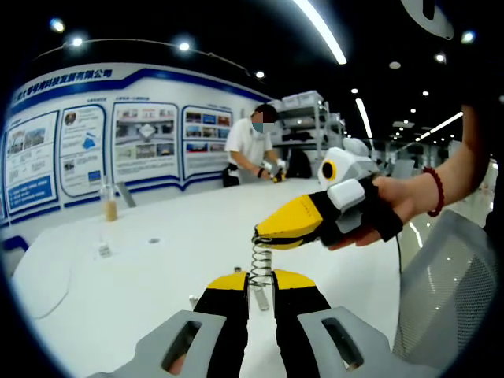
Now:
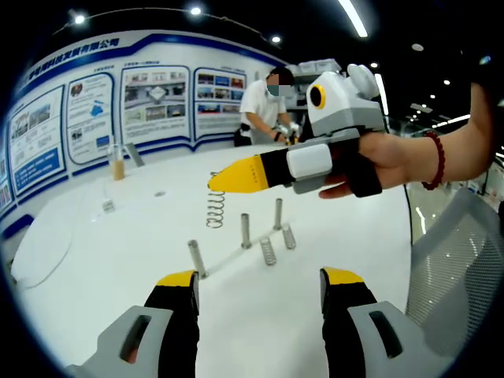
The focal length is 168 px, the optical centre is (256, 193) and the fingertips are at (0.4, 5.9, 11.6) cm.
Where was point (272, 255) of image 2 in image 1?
[265, 302]
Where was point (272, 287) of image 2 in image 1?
[266, 330]
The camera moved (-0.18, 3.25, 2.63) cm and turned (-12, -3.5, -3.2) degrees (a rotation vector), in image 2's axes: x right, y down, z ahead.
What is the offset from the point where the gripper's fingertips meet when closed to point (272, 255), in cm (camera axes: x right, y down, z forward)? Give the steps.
In image 1: (265, 302)
Lens distortion: too large to triangulate
Depth ≈ 22.7 cm
Right of the camera ≈ 2.4 cm
Down from the camera ≈ 9.0 cm
Offset = (right, down, depth) - fingertips = (2.4, 9.0, 22.7) - (0.4, 5.9, 11.6) = (2.0, 3.1, 11.1) cm
Would closing now pinch that exact spot? no
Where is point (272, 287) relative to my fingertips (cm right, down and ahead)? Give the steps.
In image 1: (266, 330)
Lens distortion: too large to triangulate
Depth ≈ 18.0 cm
Right of the camera ≈ 2.0 cm
Down from the camera ≈ 11.5 cm
Offset = (right, down, depth) - fingertips = (2.0, 11.5, 18.0) - (0.4, 5.9, 11.6) = (1.6, 5.6, 6.4) cm
Would closing now pinch that exact spot? no
